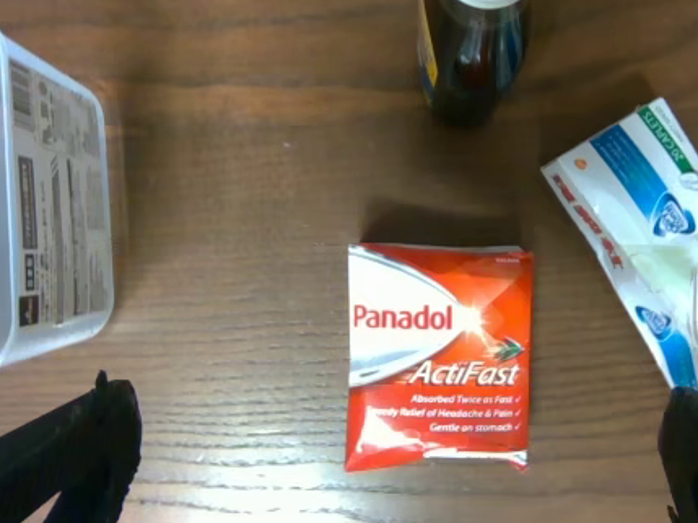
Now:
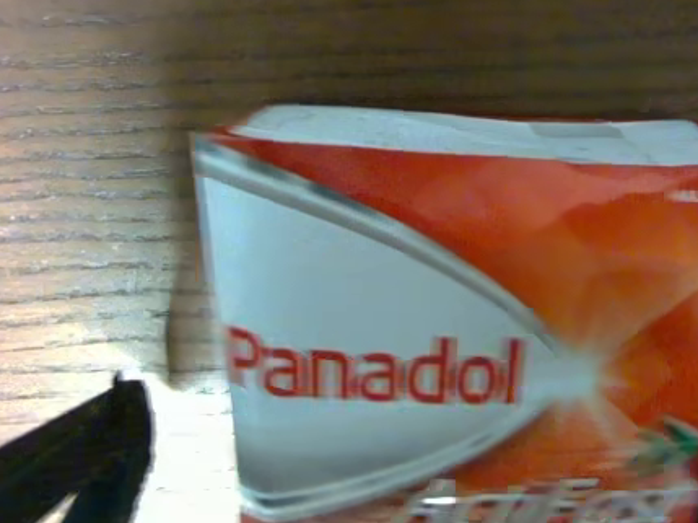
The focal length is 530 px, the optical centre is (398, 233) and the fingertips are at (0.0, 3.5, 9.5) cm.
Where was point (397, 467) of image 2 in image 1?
[411, 355]
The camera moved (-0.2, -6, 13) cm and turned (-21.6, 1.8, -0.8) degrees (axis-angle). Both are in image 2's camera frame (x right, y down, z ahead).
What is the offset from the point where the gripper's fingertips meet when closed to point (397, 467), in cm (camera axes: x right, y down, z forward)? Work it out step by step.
Same point in image 1: (411, 355)
Lens distortion: small
Corrected for the turn = (411, 355) rotated by (21.6, -1.8, 0.8) degrees = (394, 153)
Shift in y = 153 - 467 = -314 px
Pixels from centre = 153 - 233 = -80 px
Depth = (focal length · move down - pixels from centre · move ahead) / shift = (530 · (-6) - (-80) · 13) / (-314) = (-3180 - (-1040)) / (-314) = -2140 / (-314) = 6.8 cm
Right of the camera = (x - centre x) · depth / focal length = (397 - 398) · 6.8 / 530 = 0.0 cm
Down from the camera = (y - centre y) · depth / focal length = (467 - 233) · 6.8 / 530 = 3.0 cm
Offset = (right, down, depth) - fingertips = (0.0, 3.0, 6.8) - (0.0, 3.5, 9.5) = (0.0, -0.5, -2.7) cm
Is that point where the fingertips would close? maybe
